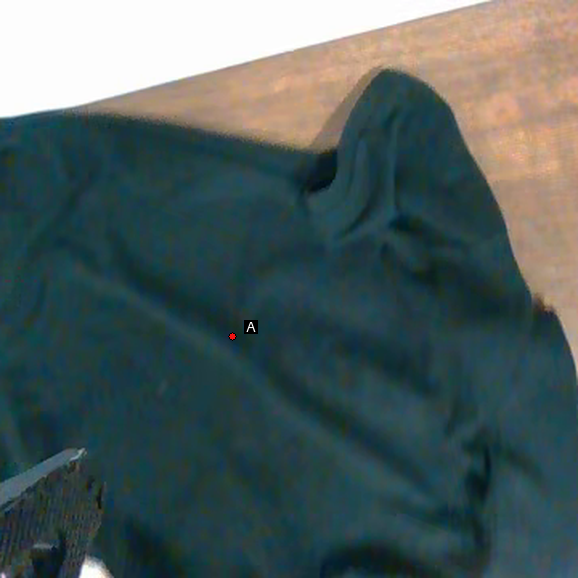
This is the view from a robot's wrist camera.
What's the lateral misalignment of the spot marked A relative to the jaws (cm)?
left 9.3
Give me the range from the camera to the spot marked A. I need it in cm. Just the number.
43.5
